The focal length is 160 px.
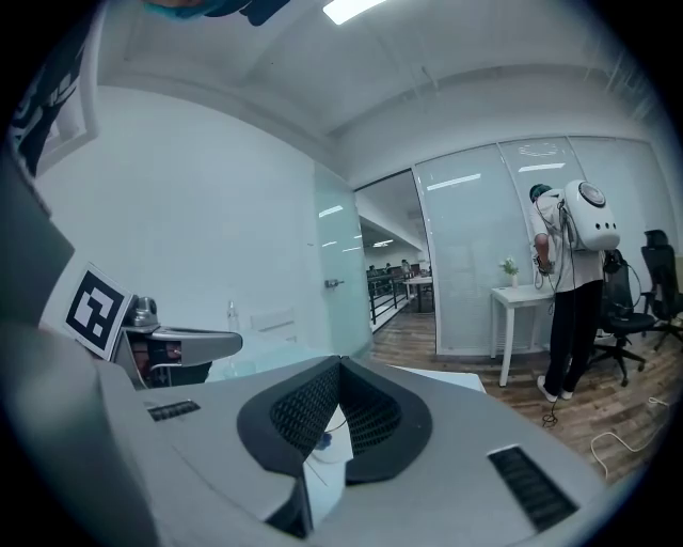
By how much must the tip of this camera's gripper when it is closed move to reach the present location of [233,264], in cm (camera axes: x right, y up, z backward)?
(-70.8, 11.6, -83.3)

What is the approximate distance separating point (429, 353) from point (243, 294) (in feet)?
6.683

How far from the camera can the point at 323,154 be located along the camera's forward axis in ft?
6.883

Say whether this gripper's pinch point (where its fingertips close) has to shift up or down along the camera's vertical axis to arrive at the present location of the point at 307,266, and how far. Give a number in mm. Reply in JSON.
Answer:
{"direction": "up", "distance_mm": 120}

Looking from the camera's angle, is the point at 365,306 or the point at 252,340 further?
the point at 365,306

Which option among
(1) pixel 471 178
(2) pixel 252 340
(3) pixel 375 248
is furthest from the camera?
(3) pixel 375 248

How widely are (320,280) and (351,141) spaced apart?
2.281 m

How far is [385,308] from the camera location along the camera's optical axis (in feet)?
11.958

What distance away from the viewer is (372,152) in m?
1.980

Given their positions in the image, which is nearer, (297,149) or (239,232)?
(239,232)

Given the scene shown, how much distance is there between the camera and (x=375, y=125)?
189.4 cm

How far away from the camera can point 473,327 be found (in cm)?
140.0

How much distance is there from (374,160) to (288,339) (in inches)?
95.40

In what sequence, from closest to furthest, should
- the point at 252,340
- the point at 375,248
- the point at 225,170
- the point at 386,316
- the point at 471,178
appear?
the point at 252,340
the point at 225,170
the point at 471,178
the point at 386,316
the point at 375,248

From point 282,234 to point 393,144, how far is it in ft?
6.385

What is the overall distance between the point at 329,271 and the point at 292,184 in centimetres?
93.7

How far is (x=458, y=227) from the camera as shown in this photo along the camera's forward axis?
4.836 ft

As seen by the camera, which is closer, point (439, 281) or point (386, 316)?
point (439, 281)

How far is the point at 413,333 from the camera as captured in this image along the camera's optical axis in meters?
2.388

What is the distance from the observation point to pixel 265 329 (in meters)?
1.054

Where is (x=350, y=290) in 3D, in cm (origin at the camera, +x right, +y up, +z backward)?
(9.7, -19.0, -189.1)

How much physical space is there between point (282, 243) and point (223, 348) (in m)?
1.211

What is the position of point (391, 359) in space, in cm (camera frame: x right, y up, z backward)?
(58.4, -102.5, -175.8)

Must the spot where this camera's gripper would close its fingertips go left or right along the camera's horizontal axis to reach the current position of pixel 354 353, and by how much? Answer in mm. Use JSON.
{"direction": "right", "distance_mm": 157}

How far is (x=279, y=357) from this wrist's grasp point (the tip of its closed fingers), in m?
0.577

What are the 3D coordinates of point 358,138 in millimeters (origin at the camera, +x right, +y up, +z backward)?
(245, 2118, -2079)

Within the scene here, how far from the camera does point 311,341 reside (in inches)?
53.43
